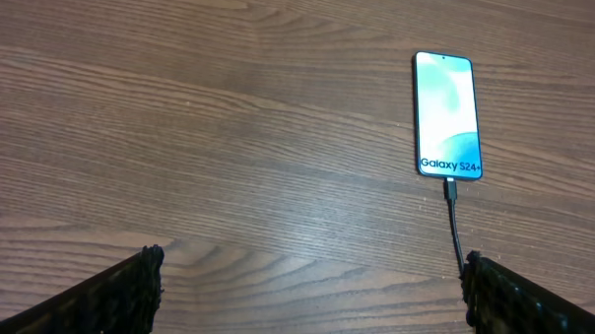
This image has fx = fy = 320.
Q: How far is the phone beyond where the jaws currently end, along the gripper axis (inches)?
A: 10.7
Q: left/right distance from the fingertips to the phone
(Unit: inches) Use signs: + is left.
A: -5.9
